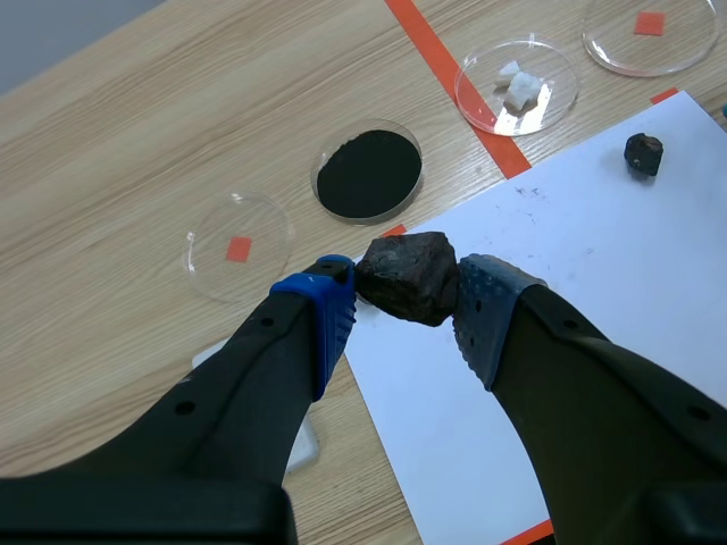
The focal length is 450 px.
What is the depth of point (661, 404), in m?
0.073
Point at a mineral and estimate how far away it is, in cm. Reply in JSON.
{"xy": [409, 276], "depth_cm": 13.5}
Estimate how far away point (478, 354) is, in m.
0.135
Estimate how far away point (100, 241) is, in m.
0.401
